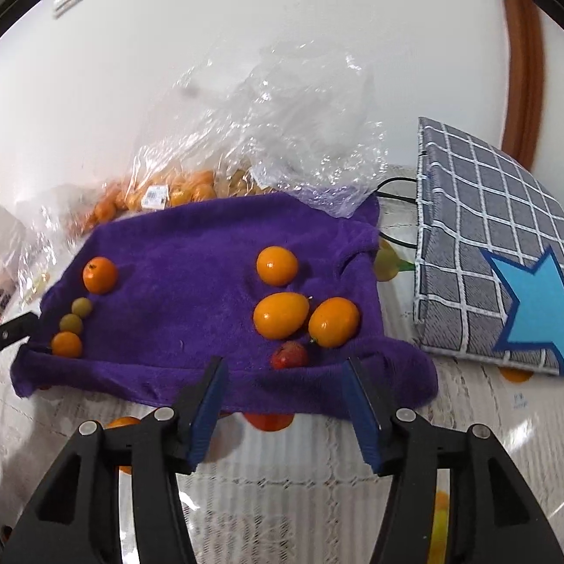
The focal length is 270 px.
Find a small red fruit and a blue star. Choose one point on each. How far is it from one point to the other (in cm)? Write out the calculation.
Small red fruit: at (289, 356), depth ≈ 16.4 cm
Blue star: at (509, 278), depth ≈ 18.1 cm
Gap across the image ≈ 21.1 cm
Depth gap = 18.1 - 16.4 = 1.7 cm
Total distance = √(gap across the image² + depth gap²) = √(21.1² + 1.7²) = 21.2 cm
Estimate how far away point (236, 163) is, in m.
0.316
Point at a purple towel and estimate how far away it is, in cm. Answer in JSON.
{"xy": [193, 260], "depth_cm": 26.8}
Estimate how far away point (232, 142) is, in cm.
32.3
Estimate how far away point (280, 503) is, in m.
0.123
